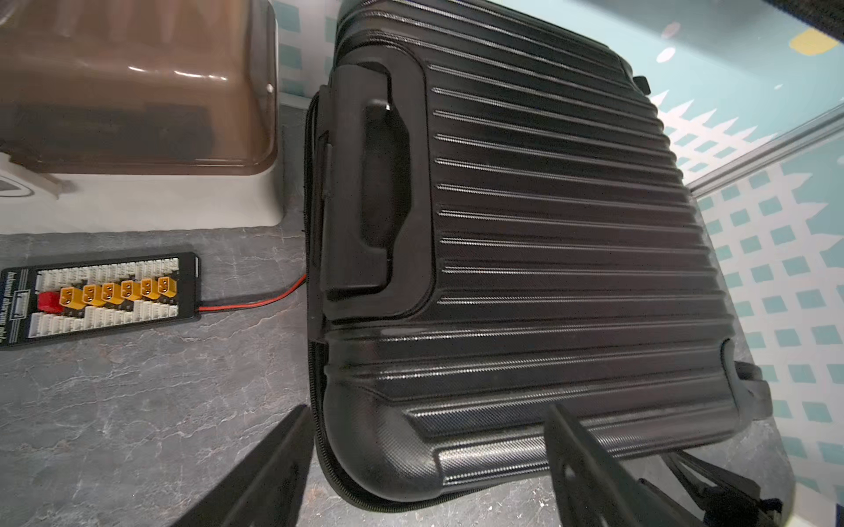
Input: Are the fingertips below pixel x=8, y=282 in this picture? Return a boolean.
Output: True.
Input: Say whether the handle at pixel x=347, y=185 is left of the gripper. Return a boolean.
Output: true
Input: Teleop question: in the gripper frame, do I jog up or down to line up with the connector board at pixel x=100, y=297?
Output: Move down.
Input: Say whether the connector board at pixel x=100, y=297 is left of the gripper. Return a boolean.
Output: true
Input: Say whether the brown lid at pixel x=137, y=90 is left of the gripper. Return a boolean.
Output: true
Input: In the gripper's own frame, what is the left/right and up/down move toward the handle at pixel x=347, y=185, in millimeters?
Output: Move the gripper 52 mm left and 39 mm up.
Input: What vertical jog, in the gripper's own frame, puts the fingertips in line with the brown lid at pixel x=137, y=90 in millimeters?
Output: The brown lid at pixel x=137, y=90 is 92 mm up.
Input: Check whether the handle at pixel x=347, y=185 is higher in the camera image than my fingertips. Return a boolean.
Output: True.
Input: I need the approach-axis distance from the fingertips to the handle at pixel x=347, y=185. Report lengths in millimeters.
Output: About 135 mm along the axis.
